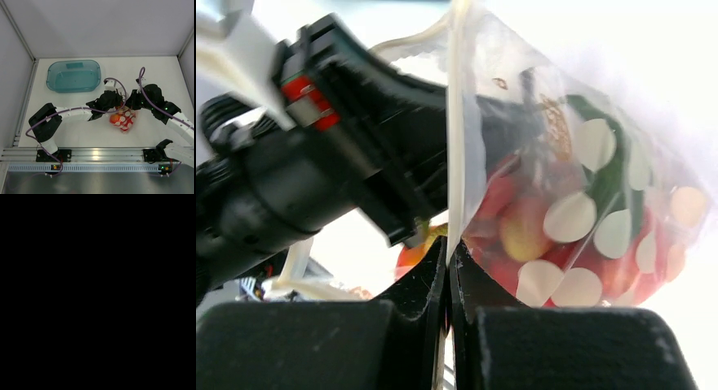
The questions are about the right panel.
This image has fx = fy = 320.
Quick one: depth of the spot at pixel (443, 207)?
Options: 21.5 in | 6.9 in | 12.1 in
6.9 in
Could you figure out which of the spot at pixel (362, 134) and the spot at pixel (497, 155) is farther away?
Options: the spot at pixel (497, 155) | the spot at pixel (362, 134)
the spot at pixel (497, 155)
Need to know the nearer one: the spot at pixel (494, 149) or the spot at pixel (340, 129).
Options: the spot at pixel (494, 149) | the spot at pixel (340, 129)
the spot at pixel (340, 129)
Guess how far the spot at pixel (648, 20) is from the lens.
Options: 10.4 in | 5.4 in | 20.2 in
10.4 in
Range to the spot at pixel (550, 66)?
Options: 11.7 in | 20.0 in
11.7 in
